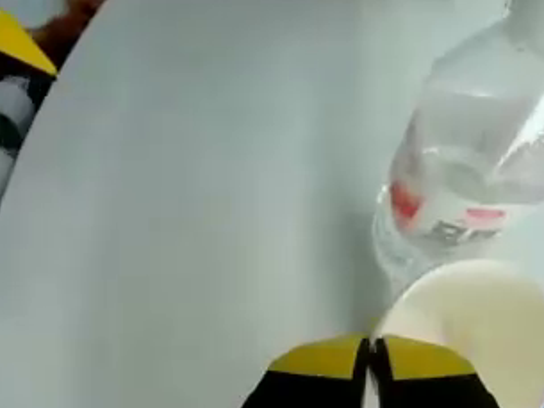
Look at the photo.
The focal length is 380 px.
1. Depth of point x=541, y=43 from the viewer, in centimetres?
Somewhere near 6.6 cm.
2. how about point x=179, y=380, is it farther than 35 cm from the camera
no
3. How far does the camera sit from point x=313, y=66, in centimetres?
I'd estimate 27.5 cm.
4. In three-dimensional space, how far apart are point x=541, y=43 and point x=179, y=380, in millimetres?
Looks like 213 mm.
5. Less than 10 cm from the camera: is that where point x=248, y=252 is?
no
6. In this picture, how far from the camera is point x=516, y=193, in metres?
Depth: 0.095 m.
